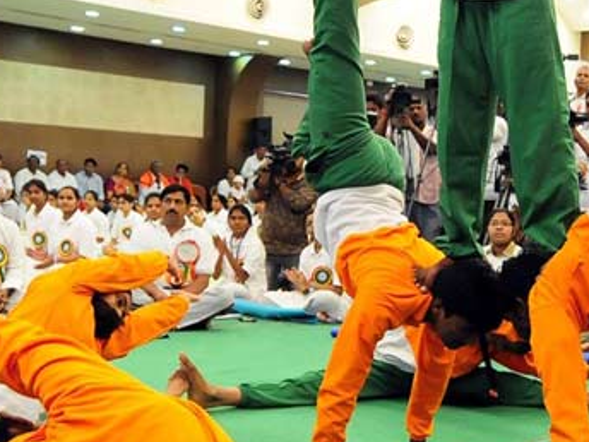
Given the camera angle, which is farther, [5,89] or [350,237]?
[5,89]

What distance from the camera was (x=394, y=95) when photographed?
18.6 ft

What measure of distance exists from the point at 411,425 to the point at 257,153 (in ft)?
38.6

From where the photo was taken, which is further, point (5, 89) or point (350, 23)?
point (5, 89)

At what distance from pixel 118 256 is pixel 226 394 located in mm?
982

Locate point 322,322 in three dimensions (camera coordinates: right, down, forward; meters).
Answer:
(0.21, 0.69, 6.60)

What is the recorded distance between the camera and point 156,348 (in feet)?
18.3

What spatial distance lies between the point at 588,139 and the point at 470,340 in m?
3.03

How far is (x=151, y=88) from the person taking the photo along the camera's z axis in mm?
15037

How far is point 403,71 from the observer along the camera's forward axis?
15.7 m

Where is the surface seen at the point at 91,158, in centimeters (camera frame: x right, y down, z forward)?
(-282, -91, 1453)

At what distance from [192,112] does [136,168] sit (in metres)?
1.34

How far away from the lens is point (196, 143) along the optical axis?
15.6 metres

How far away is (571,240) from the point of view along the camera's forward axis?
2297 mm

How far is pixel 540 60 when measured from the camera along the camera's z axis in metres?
2.58

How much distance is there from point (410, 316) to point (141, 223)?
530 cm

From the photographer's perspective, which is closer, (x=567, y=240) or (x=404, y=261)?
(x=567, y=240)

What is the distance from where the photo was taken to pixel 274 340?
588 cm

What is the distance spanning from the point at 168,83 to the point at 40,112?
199 cm

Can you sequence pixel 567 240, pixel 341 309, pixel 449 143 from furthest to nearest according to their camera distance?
pixel 341 309 → pixel 449 143 → pixel 567 240

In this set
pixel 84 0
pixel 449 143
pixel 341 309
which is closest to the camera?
pixel 449 143

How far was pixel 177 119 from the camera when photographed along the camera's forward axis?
15.4m

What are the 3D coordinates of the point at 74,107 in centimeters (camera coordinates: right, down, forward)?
(-304, -164, 1444)
